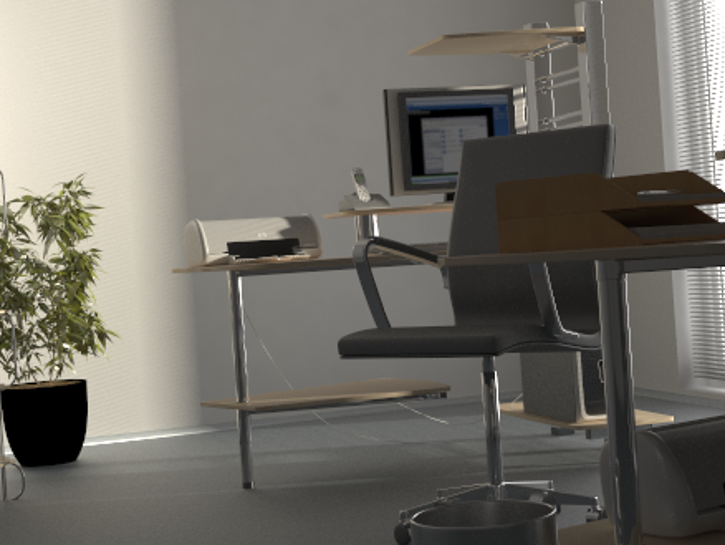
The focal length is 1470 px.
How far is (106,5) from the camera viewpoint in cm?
645

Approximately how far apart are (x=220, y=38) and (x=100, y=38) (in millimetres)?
524

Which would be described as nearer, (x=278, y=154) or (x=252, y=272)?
(x=252, y=272)

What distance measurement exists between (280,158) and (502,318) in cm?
283

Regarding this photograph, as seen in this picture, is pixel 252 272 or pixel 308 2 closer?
pixel 252 272

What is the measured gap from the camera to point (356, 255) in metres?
3.85

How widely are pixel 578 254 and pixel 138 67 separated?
467 centimetres

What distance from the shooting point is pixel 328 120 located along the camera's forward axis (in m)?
6.73

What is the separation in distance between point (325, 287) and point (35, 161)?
1377 mm

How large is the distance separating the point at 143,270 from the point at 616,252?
465cm

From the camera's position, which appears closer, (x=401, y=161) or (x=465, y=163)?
(x=465, y=163)

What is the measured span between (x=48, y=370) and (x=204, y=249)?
5.67ft

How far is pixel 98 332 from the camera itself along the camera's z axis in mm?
5982

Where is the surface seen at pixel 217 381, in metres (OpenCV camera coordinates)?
(-0.64, 0.48, 6.58)

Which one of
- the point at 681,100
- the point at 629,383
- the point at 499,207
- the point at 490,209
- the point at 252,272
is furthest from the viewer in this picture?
the point at 681,100

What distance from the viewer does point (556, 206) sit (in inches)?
90.1

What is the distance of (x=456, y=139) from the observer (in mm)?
5179

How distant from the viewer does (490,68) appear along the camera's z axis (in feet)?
22.8

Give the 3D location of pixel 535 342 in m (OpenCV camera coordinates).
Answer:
(0.42, 0.17, 3.56)

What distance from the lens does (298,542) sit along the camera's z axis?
3.88 metres

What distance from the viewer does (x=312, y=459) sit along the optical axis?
5415mm

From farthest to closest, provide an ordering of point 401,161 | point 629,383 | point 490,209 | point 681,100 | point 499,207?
point 681,100, point 401,161, point 490,209, point 499,207, point 629,383

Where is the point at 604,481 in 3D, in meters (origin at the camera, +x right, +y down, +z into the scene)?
(0.39, 0.33, 2.32)
